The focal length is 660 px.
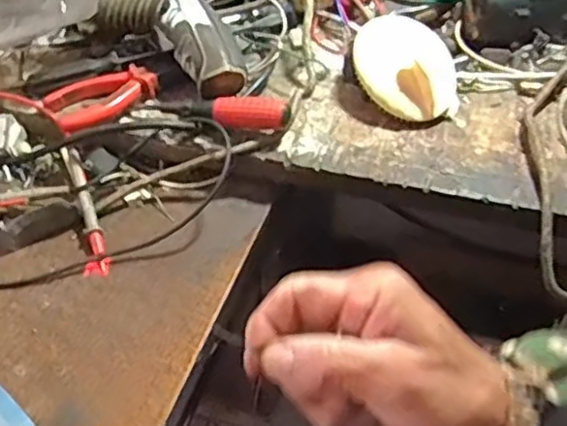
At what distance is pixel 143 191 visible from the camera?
20.31 inches

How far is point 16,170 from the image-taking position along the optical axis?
52.6 cm

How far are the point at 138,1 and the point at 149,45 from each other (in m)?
0.049

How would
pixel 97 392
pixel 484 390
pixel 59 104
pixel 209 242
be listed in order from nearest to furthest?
pixel 484 390 < pixel 97 392 < pixel 209 242 < pixel 59 104

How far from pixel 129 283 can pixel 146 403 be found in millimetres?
98

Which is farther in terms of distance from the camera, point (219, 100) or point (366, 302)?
point (219, 100)

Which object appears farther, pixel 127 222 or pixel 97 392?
pixel 127 222

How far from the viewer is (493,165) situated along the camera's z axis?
0.508 meters

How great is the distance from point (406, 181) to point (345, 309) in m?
0.208

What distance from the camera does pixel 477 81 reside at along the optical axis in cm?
58.2

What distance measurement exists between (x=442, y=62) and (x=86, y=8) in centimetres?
28.4

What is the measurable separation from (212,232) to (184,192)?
0.168 ft

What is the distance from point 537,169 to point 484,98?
9.7 cm

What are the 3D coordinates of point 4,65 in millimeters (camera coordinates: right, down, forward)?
(-250, -131, 584)

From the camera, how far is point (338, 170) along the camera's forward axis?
0.500m

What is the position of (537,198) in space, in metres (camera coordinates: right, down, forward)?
(0.175, -0.008, 0.480)

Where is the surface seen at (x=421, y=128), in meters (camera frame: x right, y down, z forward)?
(0.106, -0.064, 0.537)

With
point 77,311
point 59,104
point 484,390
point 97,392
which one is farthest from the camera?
point 59,104

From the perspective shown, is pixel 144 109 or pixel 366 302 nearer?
pixel 366 302

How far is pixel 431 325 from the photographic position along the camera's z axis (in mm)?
302

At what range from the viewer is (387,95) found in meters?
0.530

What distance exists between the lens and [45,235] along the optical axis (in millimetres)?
470

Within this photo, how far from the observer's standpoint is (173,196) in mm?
519
